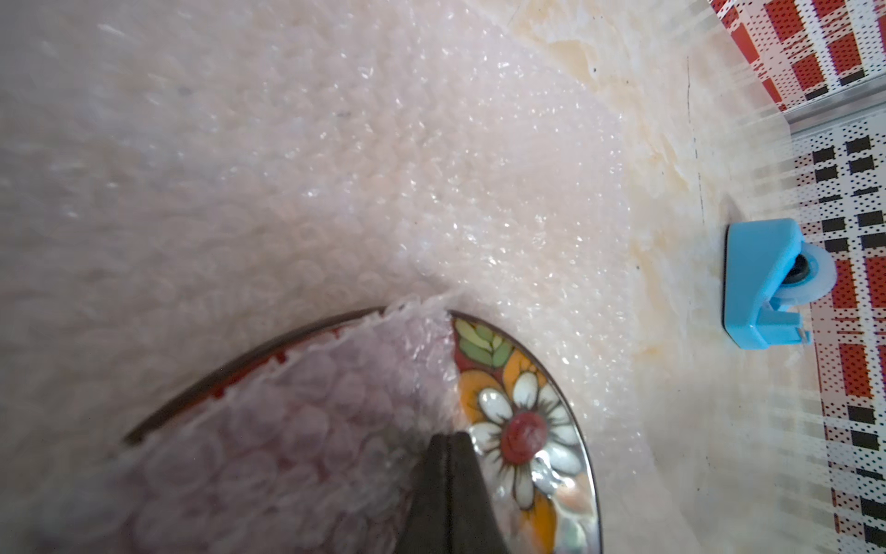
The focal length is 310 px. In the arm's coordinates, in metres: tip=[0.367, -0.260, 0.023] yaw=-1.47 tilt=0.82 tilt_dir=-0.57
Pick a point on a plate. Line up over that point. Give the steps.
Plate: pixel (522, 432)
Spot straight below the gripper: (428, 439)
Error right in the picture ≈ 0.031 m
Error up in the picture ≈ 0.000 m
Picture right, in the arm's axes = (cos(yaw), sin(yaw)) = (cos(-1.47), sin(-1.47)) = (0.101, -0.995)
Picture up, in the arm's axes = (-sin(yaw), cos(yaw)) = (0.995, 0.101)
Move = error right × picture right + error up × picture up = 0.031 × (0.101, -0.995) + 0.000 × (0.995, 0.101) = (0.003, -0.031) m
Goal = tip + move = (0.367, -0.260) + (0.003, -0.031) = (0.370, -0.291) m
Distance to move = √(0.003² + (-0.031)²) = 0.031 m
Lined up to begin with (within 0.02 m)? 0.031 ≥ 0.02, so no
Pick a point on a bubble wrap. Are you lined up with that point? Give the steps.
Bubble wrap: pixel (335, 168)
Spot straight below the gripper: (428, 439)
Error right in the picture ≈ -0.034 m
Error up in the picture ≈ 0.081 m
Picture right, in the arm's axes = (cos(yaw), sin(yaw)) = (cos(-1.47), sin(-1.47)) = (0.101, -0.995)
Picture up, in the arm's axes = (-sin(yaw), cos(yaw)) = (0.995, 0.101)
Move = error right × picture right + error up × picture up = -0.034 × (0.101, -0.995) + 0.081 × (0.995, 0.101) = (0.077, 0.042) m
Goal = tip + move = (0.367, -0.260) + (0.077, 0.042) = (0.444, -0.218) m
Distance to move = √(0.077² + 0.042²) = 0.088 m
Lined up (within 0.02 m)? 0.088 ≥ 0.02, so no
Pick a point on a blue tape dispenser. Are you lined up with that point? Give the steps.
Blue tape dispenser: pixel (762, 283)
Spot straight below the gripper: (428, 439)
Error right in the picture ≈ 0.289 m
Error up in the picture ≈ 0.063 m
Picture right, in the arm's axes = (cos(yaw), sin(yaw)) = (cos(-1.47), sin(-1.47)) = (0.101, -0.995)
Picture up, in the arm's axes = (-sin(yaw), cos(yaw)) = (0.995, 0.101)
Move = error right × picture right + error up × picture up = 0.289 × (0.101, -0.995) + 0.063 × (0.995, 0.101) = (0.092, -0.281) m
Goal = tip + move = (0.367, -0.260) + (0.092, -0.281) = (0.459, -0.541) m
Distance to move = √(0.092² + (-0.281)²) = 0.296 m
Lined up (within 0.02 m)? 0.296 ≥ 0.02, so no
